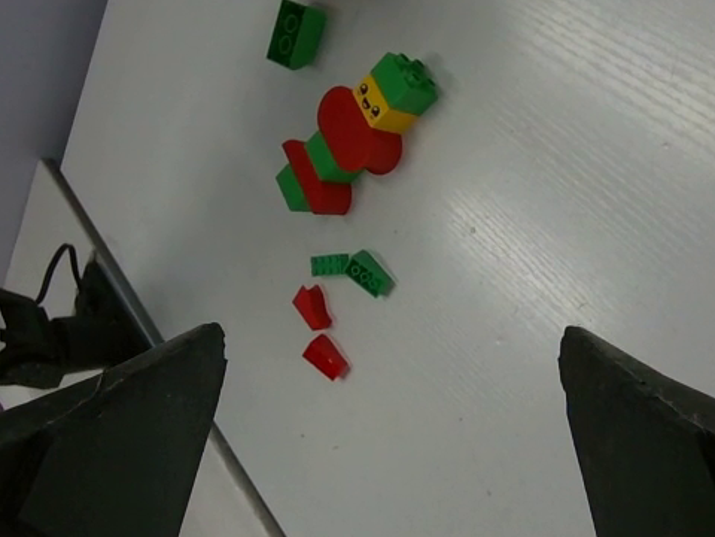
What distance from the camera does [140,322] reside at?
65.1 cm

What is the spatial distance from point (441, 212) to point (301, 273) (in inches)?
5.74

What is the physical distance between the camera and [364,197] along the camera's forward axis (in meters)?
0.432

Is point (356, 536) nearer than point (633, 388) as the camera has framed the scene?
No

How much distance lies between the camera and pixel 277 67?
0.492 meters

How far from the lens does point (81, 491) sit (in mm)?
90

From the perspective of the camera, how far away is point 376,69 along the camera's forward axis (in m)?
0.379

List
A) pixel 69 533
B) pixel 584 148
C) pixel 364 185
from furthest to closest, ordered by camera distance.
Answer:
pixel 364 185 → pixel 584 148 → pixel 69 533

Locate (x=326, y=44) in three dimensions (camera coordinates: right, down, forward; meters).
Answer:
(-0.023, -0.172, 0.452)

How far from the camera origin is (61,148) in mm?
824

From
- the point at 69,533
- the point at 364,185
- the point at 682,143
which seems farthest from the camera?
the point at 364,185

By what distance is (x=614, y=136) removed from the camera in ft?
1.004

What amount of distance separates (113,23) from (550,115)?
555 millimetres

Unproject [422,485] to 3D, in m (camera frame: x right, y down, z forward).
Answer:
(0.046, 0.151, 0.406)

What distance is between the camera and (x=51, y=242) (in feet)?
2.639

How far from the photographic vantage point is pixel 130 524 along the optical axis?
0.106 metres

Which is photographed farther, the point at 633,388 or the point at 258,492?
the point at 258,492

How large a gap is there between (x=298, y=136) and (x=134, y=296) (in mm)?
311

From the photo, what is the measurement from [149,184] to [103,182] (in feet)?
0.344

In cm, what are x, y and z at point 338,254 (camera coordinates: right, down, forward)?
(-1.3, -1.1, 45.1)

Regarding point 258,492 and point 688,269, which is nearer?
point 688,269

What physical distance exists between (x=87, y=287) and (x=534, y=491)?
0.580 meters

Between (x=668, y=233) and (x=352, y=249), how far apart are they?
0.737 ft
